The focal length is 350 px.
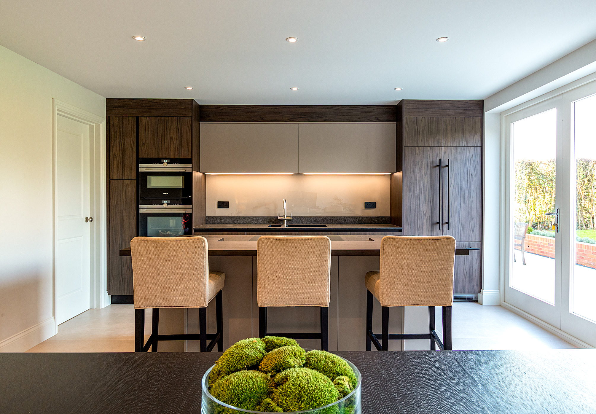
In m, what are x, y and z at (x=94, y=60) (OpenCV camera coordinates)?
(-1.78, -1.28, 3.08)

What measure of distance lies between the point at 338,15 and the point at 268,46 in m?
0.70

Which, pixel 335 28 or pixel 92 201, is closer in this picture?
pixel 335 28

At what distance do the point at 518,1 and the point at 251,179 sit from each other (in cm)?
352

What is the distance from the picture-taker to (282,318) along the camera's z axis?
97.2 inches

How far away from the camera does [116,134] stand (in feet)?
14.0

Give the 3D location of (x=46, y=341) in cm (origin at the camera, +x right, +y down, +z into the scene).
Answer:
(-226, 121, 317)

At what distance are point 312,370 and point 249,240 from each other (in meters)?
2.43

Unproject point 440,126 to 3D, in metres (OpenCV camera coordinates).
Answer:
(1.74, -0.98, 4.31)

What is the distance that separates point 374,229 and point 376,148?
106cm

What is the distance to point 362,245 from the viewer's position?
2.42m

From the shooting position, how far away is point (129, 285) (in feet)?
13.9

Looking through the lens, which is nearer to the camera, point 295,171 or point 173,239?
point 173,239

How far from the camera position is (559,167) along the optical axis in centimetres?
327

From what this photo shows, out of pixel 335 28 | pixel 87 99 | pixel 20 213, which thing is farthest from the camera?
pixel 87 99

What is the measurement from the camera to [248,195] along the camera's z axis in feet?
16.1

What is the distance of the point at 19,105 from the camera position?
2.94m

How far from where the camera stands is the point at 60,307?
12.0ft

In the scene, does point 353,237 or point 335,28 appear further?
point 353,237

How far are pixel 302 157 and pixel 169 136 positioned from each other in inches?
64.7

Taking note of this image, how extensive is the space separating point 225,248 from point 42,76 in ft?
8.41

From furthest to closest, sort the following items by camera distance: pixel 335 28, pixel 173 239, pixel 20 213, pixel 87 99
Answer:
pixel 87 99 → pixel 20 213 → pixel 335 28 → pixel 173 239

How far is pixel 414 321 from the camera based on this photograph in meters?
2.45
